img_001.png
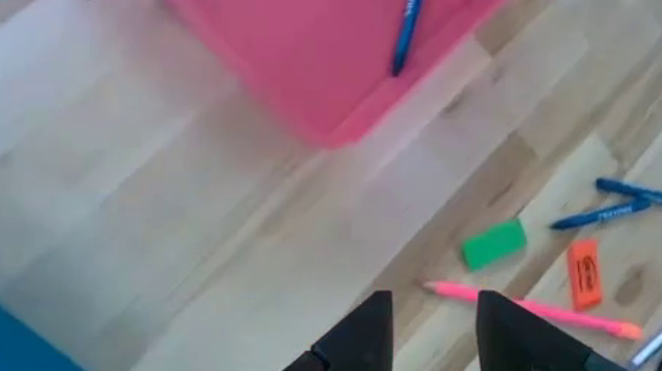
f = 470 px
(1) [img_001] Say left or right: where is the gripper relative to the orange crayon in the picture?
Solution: Left
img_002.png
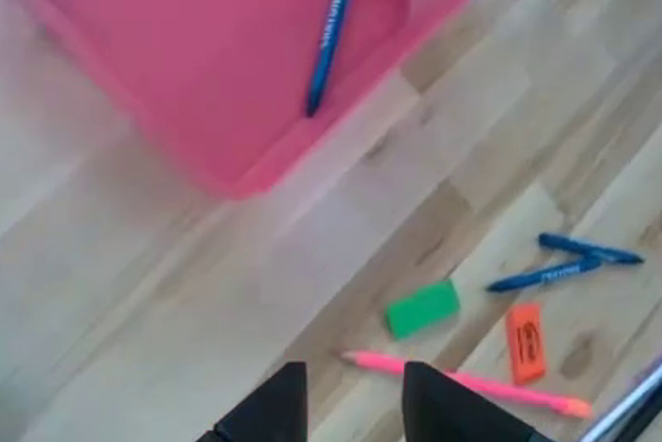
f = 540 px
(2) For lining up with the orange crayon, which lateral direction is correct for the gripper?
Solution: Right
